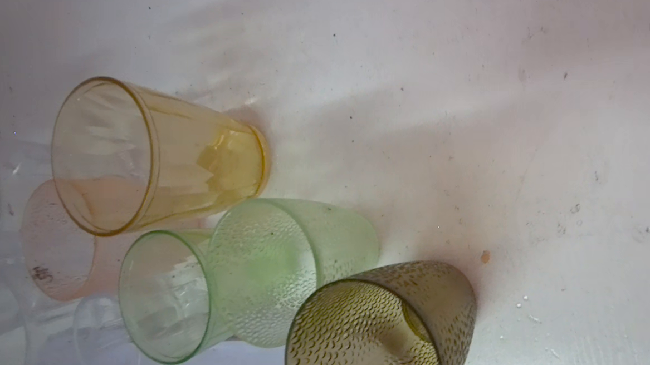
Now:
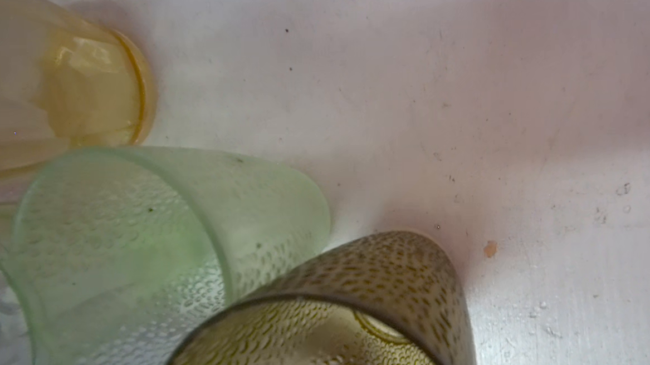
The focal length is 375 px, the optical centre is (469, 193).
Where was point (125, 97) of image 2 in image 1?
[255, 165]
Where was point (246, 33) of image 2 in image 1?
[326, 120]
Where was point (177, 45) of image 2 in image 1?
[285, 131]
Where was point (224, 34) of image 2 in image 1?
[313, 122]
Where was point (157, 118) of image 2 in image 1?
[270, 178]
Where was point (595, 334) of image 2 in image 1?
[565, 319]
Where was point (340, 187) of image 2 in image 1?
[383, 217]
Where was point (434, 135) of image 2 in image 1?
[444, 178]
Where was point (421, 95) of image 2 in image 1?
[435, 152]
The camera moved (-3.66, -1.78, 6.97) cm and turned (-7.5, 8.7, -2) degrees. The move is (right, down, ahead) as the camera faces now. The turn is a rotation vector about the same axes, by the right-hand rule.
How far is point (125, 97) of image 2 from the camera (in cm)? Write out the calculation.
Match in image 1: (255, 165)
Lens distortion: small
Without the rotation = (255, 165) rotated by (7.5, -8.7, 2) degrees = (168, 99)
Shift in x = 168 − 125 = 43 px
Pixels from centre = 168 − 469 = -301 px
Depth = (focal length × move right − pixels from centre × move ahead) ÷ shift = (375 × (-3.66) − (-301) × 6.97) ÷ 43 = (-1372.5 − (-2097.97)) ÷ 43 = 725.47 ÷ 43 = 16.9 cm
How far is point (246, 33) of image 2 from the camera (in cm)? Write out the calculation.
Match in image 1: (326, 120)
Lens distortion: small, but non-square pixels can throw off triangulation
Estimated depth ≈ 17.0 cm
